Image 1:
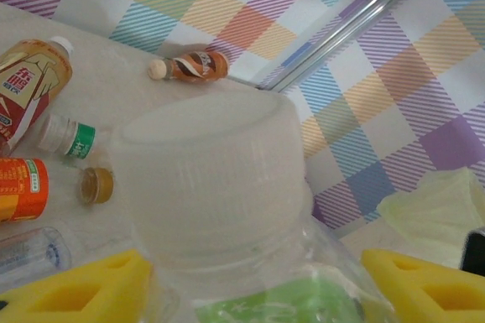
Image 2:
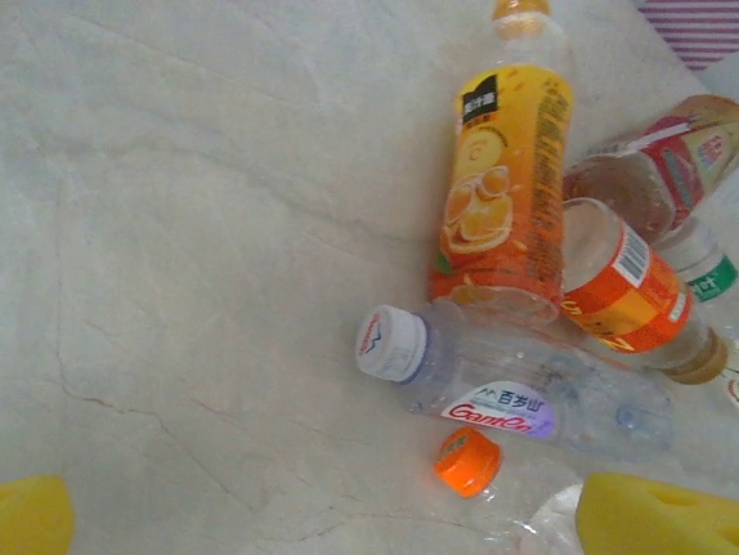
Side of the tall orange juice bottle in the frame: right.
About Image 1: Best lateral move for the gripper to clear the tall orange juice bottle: right.
